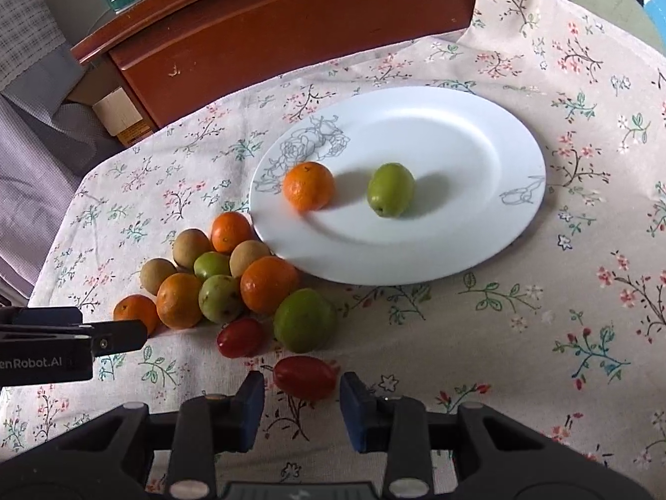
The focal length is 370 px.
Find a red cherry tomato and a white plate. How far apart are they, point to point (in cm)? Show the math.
Red cherry tomato: at (305, 376), depth ~ 17.0 cm
White plate: at (454, 236), depth ~ 19.1 cm
Gap in the image plane ~ 10.8 cm
Depth gap = 19.1 - 17.0 = 2.1 cm
Straight-line distance = sqrt(gap in the image plane**2 + depth gap**2) = sqrt(10.8**2 + 2.1**2) = 11.0 cm
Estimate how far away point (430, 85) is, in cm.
28.0
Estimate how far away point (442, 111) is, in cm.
25.5
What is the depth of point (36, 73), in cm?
43.4
